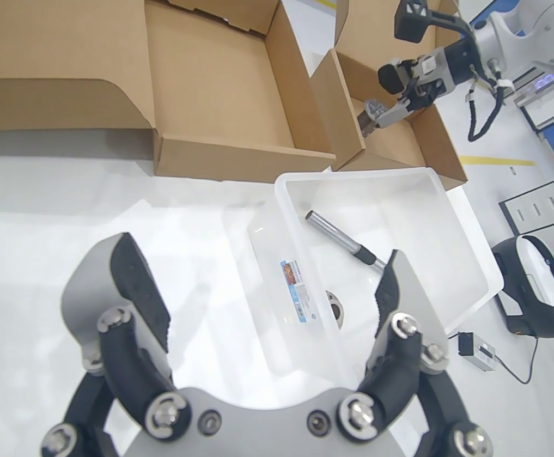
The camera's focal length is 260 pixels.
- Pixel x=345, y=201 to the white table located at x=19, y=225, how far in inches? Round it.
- About 15 inches
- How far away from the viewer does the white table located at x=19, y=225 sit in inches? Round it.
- About 8 inches
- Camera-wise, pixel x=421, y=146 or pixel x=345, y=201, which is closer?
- Pixel x=345, y=201
